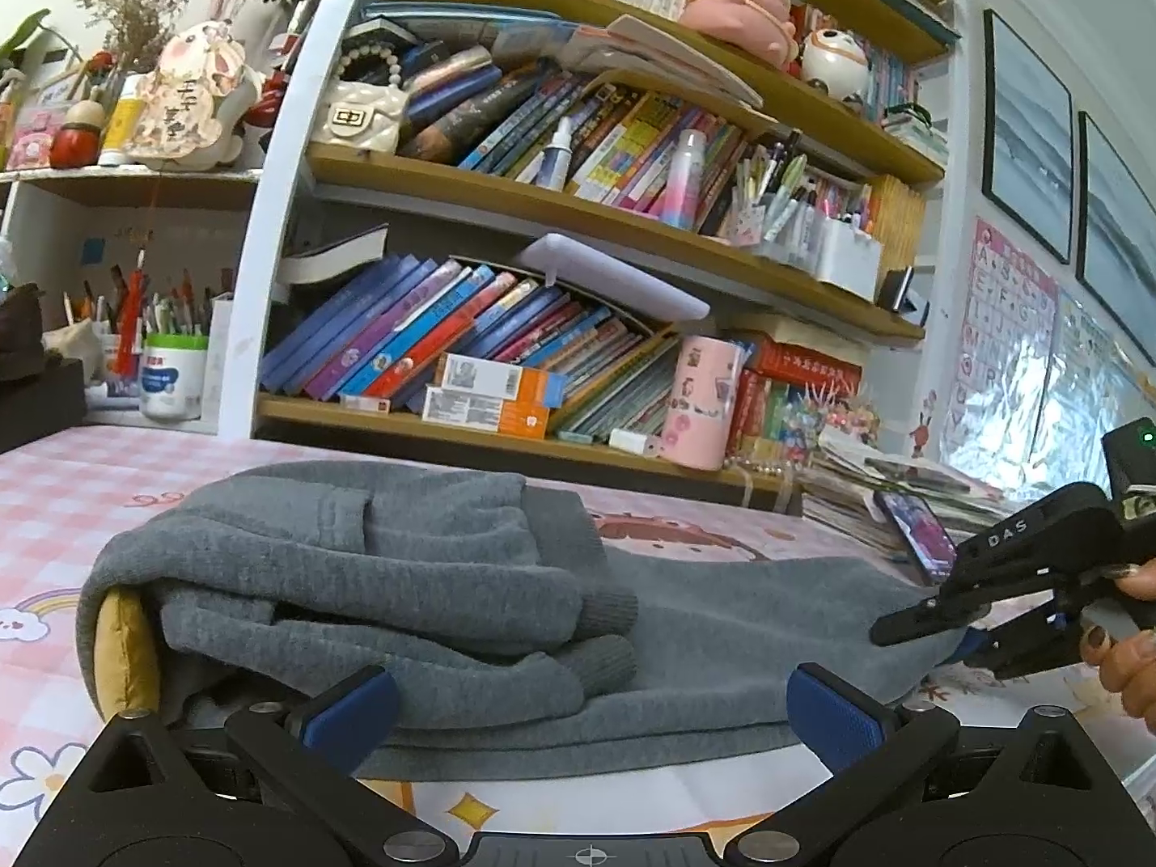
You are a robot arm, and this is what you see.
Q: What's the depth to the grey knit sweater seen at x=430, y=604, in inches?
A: 6.2 in
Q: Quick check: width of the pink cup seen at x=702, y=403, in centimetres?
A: 8.0 cm
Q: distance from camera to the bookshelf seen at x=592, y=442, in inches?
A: 30.0 in
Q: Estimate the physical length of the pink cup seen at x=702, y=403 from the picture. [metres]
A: 0.162 m
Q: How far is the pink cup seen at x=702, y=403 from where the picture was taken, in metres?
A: 0.723 m
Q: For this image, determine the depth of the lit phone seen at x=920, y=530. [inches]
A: 23.3 in
